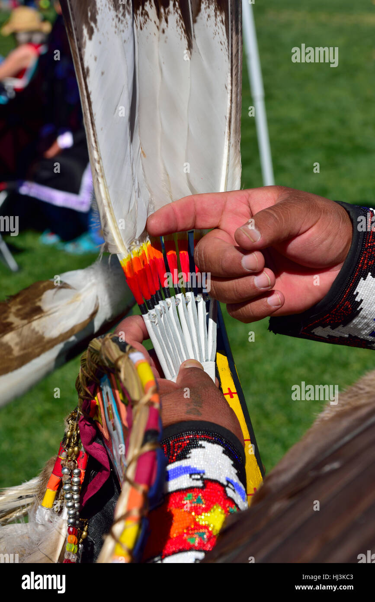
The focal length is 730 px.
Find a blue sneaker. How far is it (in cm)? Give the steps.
Location: (80, 245)
Opposite edges: (58, 247), (97, 244)
Size in the image = sqrt((97 - 58)**2 + (247 - 244)**2) = 39 px
Real size ~ 23.0 cm
Distance from the camera = focal length * real size / size in the image = 730 * 23.0 / 39 = 430.5 cm
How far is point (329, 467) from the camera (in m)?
0.936
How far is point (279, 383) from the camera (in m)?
3.135
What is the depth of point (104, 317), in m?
1.611
